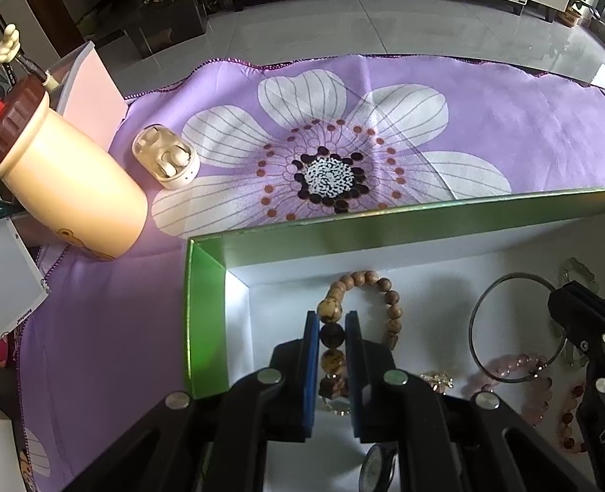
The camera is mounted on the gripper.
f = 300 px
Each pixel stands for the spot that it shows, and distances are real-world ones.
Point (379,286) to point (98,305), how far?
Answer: 20.0 centimetres
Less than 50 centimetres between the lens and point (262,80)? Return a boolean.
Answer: True
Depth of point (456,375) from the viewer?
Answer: 13.7 centimetres
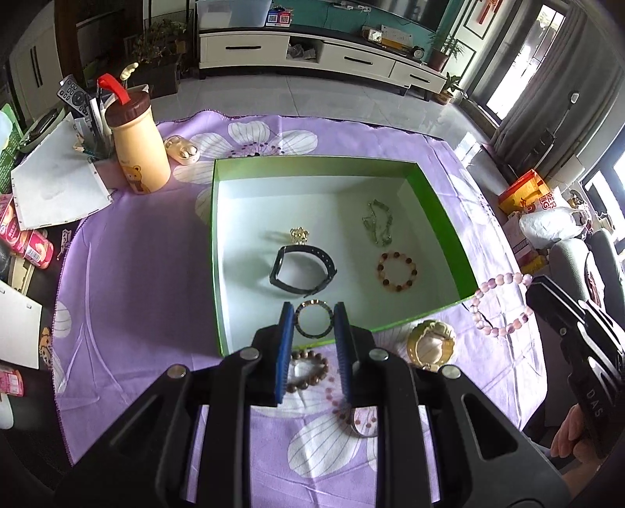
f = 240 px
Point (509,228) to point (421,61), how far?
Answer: 164.4 centimetres
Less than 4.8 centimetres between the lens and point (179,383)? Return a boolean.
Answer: False
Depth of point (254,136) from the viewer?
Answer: 37.9 centimetres
